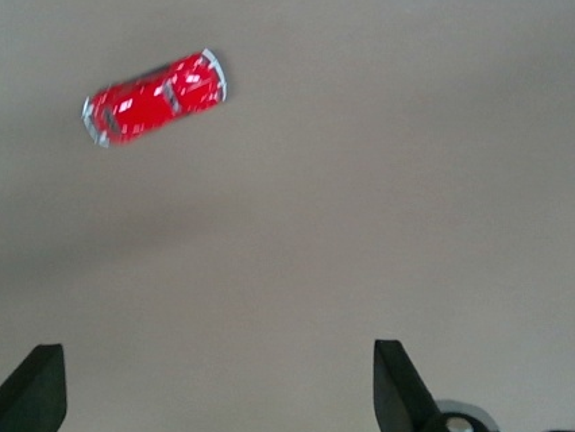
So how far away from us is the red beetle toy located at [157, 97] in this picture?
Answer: 41.6 cm.
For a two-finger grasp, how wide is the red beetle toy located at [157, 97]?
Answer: 4.4 cm.
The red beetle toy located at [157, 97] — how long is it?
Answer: 12.2 cm.
